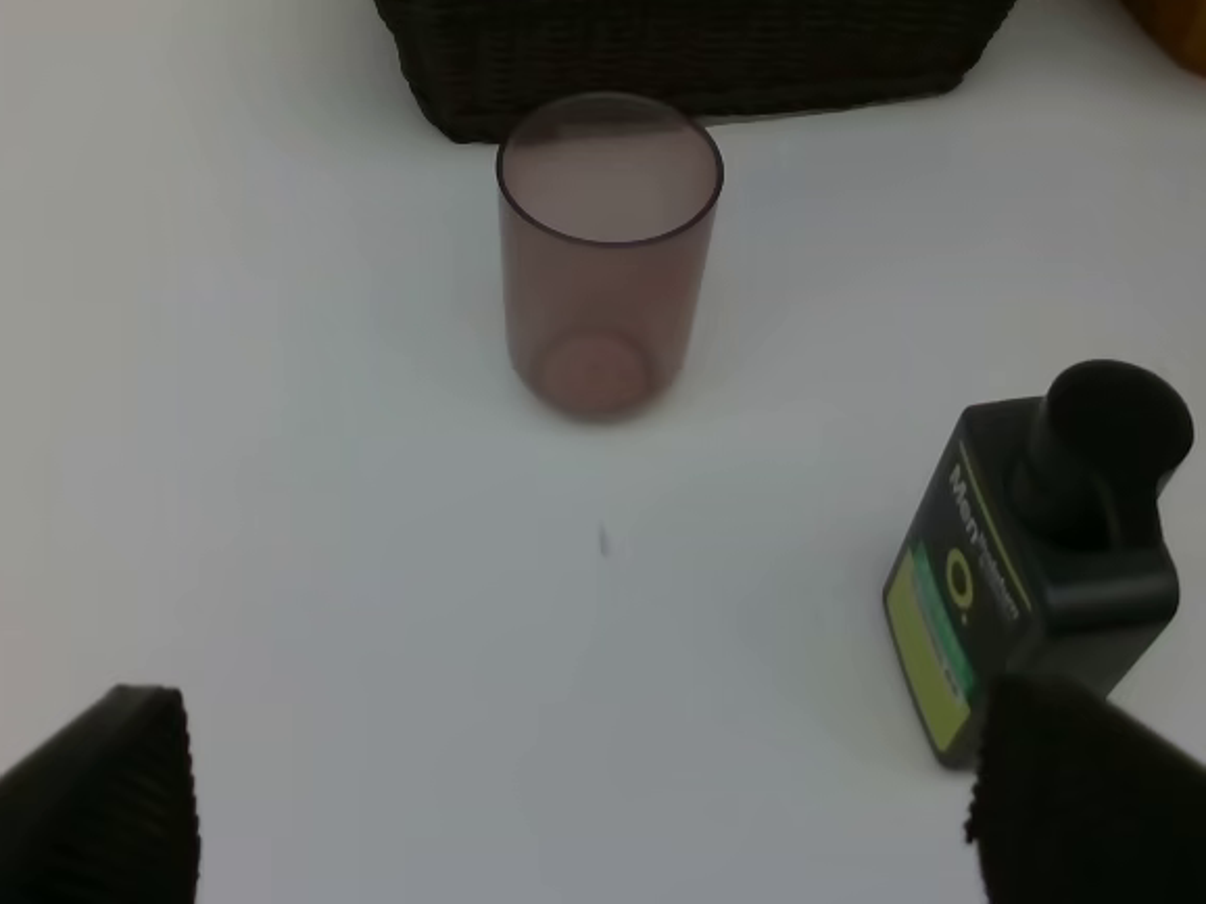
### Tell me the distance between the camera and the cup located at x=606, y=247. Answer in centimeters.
35.0

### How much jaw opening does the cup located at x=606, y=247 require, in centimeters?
6.1

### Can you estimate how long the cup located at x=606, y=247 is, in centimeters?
10.6

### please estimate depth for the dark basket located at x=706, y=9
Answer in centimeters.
47.1

